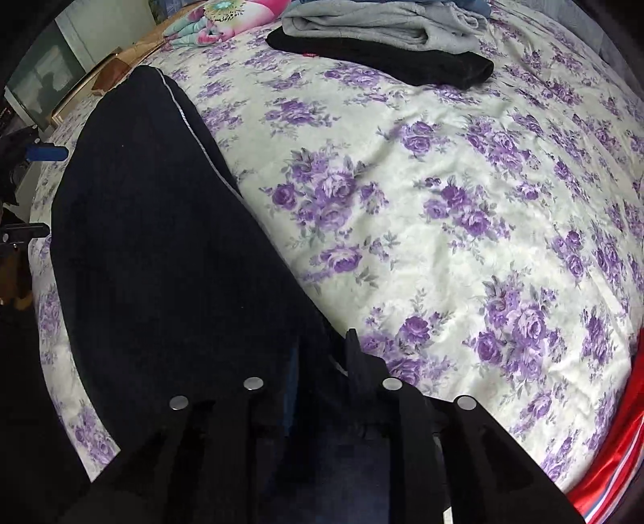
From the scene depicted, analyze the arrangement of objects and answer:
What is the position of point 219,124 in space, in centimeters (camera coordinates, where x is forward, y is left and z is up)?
(19.3, 10.2, 14.6)

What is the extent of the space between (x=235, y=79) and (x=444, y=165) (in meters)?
0.273

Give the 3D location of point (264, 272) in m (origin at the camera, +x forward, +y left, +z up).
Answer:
(0.125, 0.031, 0.001)

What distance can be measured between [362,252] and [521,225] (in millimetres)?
119

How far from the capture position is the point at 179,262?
0.409ft

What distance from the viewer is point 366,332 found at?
0.123m

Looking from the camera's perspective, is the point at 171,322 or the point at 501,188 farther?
the point at 501,188

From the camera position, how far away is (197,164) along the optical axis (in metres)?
0.159

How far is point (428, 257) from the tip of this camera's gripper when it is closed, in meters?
0.074

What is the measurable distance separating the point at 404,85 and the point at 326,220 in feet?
0.590

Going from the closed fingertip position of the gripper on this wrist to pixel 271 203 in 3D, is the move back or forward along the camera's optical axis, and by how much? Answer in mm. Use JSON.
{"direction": "forward", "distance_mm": 24}

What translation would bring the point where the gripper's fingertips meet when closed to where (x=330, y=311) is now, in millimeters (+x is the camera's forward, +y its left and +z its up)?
(1, -2, 17)

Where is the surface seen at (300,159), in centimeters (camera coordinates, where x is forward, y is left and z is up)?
(16.2, 1.6, 8.1)

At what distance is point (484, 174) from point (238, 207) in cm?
17.6

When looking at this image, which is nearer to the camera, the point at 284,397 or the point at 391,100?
the point at 284,397

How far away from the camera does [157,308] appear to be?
117 mm

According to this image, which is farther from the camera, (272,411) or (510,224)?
(510,224)

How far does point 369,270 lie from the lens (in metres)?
0.133

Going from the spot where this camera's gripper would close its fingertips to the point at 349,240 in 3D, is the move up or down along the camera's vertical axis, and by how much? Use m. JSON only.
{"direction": "up", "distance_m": 0.055}

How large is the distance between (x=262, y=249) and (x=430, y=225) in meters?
0.099

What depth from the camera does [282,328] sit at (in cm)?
11.4

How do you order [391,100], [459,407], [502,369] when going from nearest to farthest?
[459,407], [502,369], [391,100]

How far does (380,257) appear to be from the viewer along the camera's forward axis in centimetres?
13.5

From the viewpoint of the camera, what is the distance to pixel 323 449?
89mm

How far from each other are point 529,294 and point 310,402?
0.143 meters

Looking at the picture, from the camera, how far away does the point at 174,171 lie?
0.500 feet

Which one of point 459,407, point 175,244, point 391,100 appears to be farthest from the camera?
point 391,100
